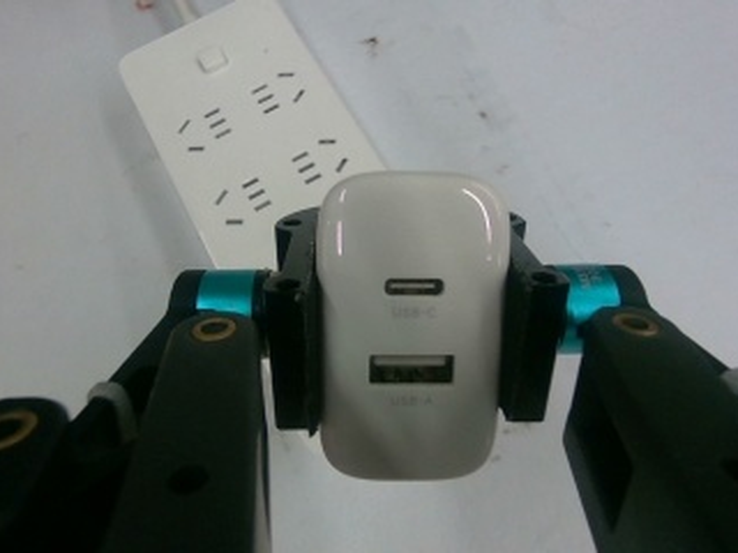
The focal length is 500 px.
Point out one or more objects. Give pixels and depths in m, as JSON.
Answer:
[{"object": "white USB charger", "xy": [413, 321], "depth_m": 0.093}]

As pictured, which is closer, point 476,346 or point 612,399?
point 612,399

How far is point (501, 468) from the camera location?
0.215 meters

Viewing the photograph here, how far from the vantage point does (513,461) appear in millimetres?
216

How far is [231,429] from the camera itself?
0.188 ft

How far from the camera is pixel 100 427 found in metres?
0.065

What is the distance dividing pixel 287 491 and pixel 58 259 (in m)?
0.162

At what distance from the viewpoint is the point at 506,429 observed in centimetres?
22.0

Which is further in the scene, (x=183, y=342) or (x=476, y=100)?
(x=476, y=100)

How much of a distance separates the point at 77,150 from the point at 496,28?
0.239 metres

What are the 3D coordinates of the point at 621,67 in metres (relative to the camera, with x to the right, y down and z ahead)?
(0.134, -0.111, 0.270)

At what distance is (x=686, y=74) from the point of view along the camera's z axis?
0.876 feet

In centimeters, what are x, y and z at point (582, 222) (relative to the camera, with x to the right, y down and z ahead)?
(10.3, -2.6, 24.5)

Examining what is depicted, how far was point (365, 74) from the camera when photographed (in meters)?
0.273

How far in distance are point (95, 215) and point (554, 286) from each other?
0.243 meters

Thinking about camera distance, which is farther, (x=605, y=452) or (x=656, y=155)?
(x=656, y=155)

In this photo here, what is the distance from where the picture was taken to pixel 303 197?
220 millimetres

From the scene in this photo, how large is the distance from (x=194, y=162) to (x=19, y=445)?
192 millimetres
